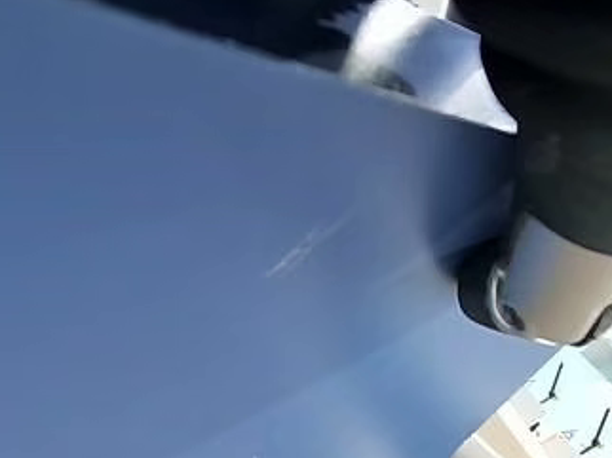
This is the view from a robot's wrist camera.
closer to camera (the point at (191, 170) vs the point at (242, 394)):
the point at (191, 170)
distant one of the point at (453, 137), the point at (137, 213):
the point at (453, 137)
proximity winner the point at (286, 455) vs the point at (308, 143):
the point at (308, 143)
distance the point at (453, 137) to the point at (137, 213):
0.04 meters
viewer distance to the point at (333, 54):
0.07 meters
